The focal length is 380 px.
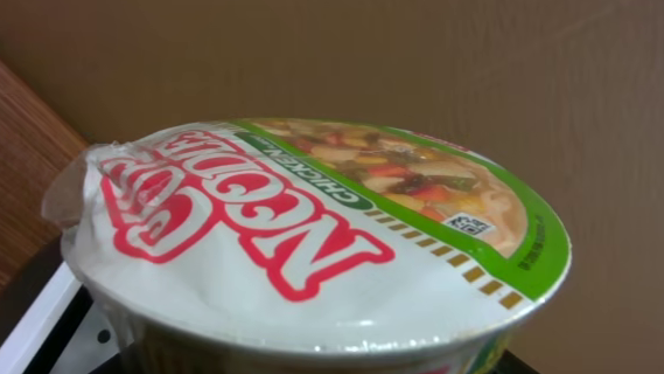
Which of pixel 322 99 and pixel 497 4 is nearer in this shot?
pixel 497 4

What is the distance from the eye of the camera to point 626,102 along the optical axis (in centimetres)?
21.3

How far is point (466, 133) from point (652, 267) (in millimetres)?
184

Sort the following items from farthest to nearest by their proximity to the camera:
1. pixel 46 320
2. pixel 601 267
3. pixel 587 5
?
pixel 601 267 → pixel 587 5 → pixel 46 320

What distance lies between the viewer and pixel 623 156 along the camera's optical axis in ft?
0.76

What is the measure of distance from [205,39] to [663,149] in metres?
0.27

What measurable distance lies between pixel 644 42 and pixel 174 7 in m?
0.24

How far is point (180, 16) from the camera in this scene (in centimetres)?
19.7

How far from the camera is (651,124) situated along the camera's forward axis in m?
0.22

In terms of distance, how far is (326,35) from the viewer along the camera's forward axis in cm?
20.0

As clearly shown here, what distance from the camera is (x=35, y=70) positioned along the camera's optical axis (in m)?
0.21

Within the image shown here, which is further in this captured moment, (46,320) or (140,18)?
(140,18)

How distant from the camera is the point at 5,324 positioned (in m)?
0.10

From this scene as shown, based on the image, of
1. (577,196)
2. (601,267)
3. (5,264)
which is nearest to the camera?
(5,264)

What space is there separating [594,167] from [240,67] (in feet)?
0.72

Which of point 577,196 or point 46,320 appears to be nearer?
point 46,320

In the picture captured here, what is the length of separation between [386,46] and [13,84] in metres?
0.21

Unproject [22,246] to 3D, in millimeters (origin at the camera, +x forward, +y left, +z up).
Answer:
(177, 151, -29)

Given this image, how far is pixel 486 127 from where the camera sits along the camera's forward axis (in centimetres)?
22.6

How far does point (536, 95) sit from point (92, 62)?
0.25 meters

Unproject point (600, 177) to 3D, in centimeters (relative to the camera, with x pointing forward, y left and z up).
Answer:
(24.1, -16.7, 0.6)

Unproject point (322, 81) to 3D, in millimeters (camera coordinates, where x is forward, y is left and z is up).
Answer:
(214, 5, 59)

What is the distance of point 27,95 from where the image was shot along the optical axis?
21.3 centimetres
